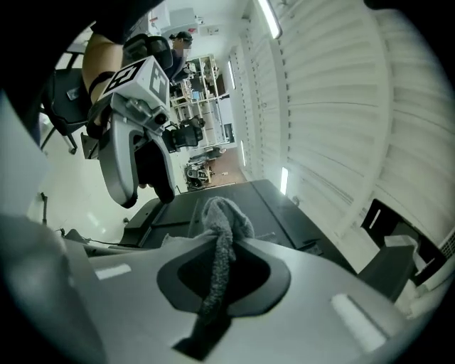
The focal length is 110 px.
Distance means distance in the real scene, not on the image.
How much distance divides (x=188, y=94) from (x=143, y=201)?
368.4 cm

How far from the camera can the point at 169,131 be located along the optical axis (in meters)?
2.136

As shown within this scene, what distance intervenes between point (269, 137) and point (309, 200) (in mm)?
1986

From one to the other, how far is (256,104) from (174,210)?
3690 mm

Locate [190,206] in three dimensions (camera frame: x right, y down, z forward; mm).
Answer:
(-166, 111, 460)

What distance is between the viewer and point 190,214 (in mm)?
407

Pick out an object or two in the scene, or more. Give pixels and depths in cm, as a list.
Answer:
- cloth (221, 233): 8.7 cm

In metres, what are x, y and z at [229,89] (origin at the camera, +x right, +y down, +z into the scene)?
(0.086, -3.858, 3.692)

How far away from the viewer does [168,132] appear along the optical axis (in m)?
2.098

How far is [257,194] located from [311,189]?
1793 millimetres

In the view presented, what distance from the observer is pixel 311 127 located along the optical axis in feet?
4.349

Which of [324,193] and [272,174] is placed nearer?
[324,193]

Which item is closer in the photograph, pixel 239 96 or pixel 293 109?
pixel 293 109

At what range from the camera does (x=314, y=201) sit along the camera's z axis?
156.3 centimetres

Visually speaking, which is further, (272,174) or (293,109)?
(272,174)

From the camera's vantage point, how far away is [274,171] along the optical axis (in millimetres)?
2940

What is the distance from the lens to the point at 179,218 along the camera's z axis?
1.299 ft

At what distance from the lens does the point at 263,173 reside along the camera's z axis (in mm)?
3828
